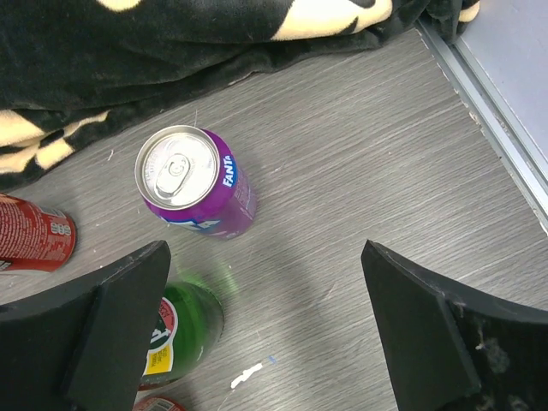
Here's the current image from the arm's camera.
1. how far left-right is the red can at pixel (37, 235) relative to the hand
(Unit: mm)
187 left
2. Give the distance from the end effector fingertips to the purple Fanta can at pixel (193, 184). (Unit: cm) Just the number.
7.6
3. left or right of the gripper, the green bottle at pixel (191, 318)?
left
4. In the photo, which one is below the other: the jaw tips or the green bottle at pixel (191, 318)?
the green bottle at pixel (191, 318)
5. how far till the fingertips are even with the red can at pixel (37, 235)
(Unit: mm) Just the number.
76
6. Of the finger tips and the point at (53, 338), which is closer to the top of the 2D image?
the finger tips
